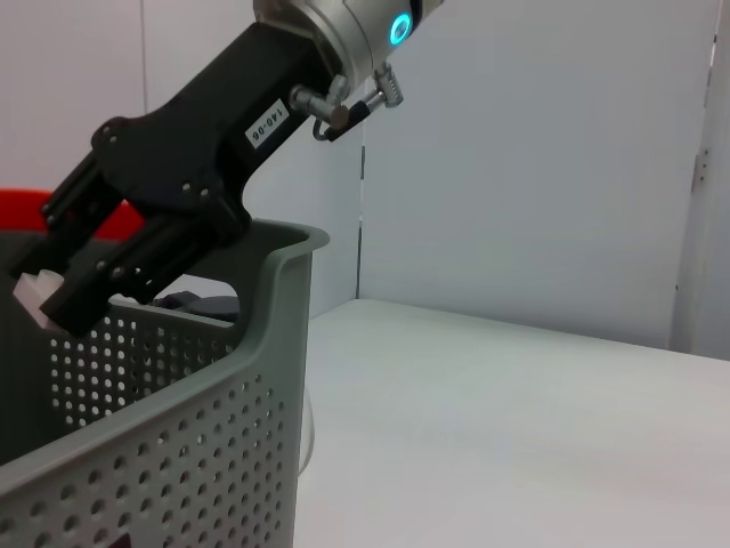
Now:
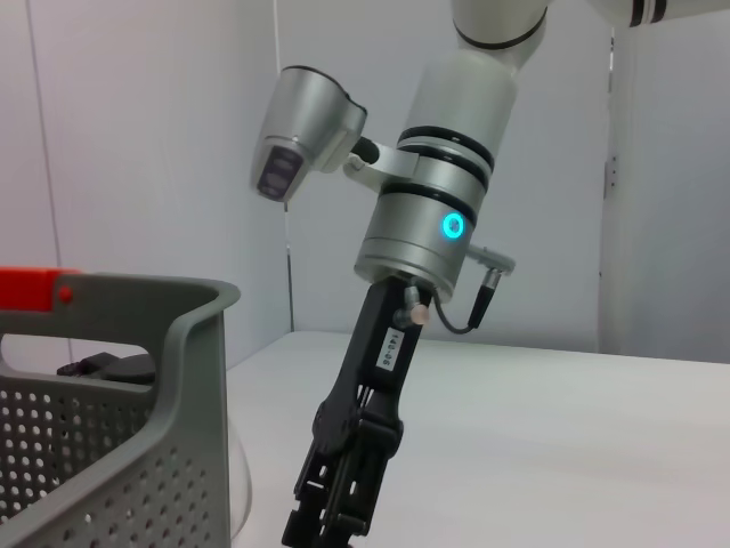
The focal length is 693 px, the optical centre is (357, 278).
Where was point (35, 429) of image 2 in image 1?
[120, 354]
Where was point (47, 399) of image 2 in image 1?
[134, 326]
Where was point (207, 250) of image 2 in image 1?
[284, 209]
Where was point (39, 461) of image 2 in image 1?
[121, 384]
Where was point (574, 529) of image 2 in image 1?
[631, 514]
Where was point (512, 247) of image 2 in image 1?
[589, 234]
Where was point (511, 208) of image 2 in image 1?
[592, 194]
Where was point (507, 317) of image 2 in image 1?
[575, 306]
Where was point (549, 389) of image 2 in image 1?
[614, 380]
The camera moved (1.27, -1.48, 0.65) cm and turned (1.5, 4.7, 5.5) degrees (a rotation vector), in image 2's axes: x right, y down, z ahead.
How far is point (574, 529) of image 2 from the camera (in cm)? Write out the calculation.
Same point in image 1: (631, 514)
Lens distortion: small
With the camera's turn undone = (631, 514) rotated by (-1.5, -4.7, -5.5) degrees = (591, 503)
Disparity in y = 503 − 529 = -26 px
Pixels from centre = 503 − 278 = 225 px
Depth = (focal length × move down − pixels from centre × move ahead) / disparity = (693 × (-1.48) − 225 × 0.65) / (-26) = (-1025.64 − 146.25) / (-26) = -1171.89 / (-26) = 45.1 cm
